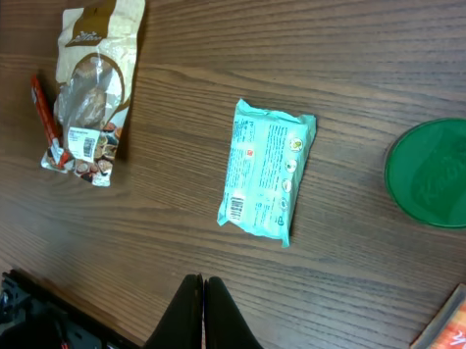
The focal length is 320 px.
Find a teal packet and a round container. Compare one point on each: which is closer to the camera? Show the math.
Teal packet: at (273, 135), depth ≈ 28.9 cm
Round container: at (454, 165), depth ≈ 18.0 cm
Depths: 18.0 < 28.9
Closer: round container
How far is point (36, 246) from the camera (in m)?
0.52
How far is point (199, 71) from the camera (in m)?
0.35
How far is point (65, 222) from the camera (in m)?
0.48
